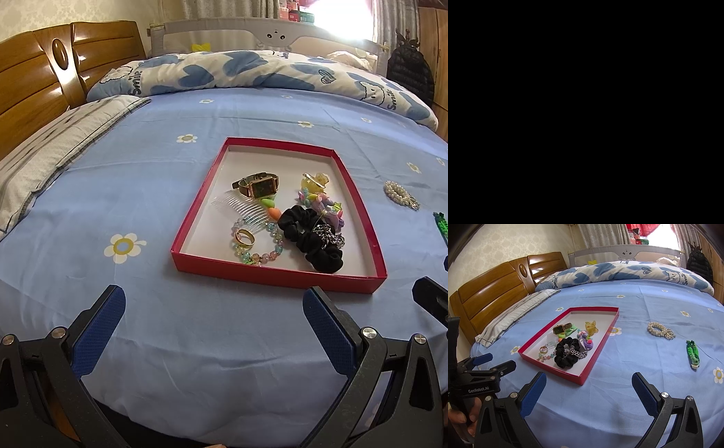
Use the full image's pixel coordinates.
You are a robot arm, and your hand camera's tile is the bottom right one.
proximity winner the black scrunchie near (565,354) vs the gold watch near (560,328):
black scrunchie
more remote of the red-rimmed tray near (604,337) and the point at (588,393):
red-rimmed tray near (604,337)
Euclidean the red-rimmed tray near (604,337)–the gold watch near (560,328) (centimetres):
13
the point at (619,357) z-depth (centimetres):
21
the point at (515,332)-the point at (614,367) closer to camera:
point at (614,367)
